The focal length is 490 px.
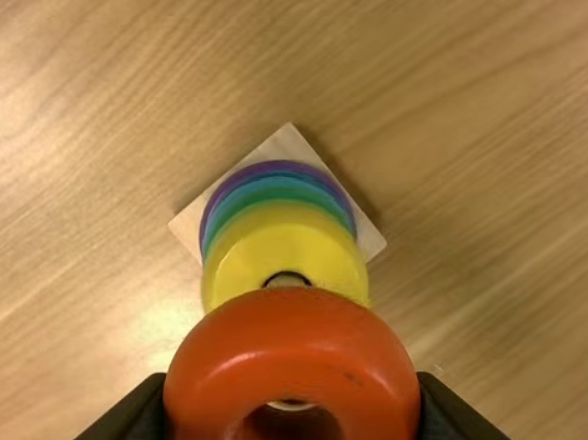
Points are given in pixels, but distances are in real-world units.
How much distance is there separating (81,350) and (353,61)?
0.224 metres

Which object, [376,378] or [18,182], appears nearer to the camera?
[376,378]

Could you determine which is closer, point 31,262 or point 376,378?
point 376,378

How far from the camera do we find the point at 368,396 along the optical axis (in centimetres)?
7.3

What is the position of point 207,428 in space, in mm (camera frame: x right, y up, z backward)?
(-14, -33, -75)

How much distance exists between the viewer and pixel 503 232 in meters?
0.286

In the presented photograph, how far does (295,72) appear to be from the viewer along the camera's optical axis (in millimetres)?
265

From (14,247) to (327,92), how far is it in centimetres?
19.3

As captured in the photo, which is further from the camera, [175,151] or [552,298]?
[552,298]

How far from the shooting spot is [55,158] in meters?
0.262

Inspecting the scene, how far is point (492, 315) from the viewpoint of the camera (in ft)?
0.960

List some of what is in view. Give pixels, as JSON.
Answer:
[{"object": "peg", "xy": [286, 281]}, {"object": "purple ring", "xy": [281, 165]}, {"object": "yellow ring", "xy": [284, 241]}, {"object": "orange ring", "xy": [290, 328]}]

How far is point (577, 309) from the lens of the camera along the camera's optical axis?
296 mm

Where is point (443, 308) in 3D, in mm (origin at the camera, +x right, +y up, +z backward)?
(89, -53, -290)

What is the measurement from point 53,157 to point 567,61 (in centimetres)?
28.8

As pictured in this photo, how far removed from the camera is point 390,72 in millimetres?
269

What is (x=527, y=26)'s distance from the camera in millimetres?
271

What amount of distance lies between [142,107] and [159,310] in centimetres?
11.4
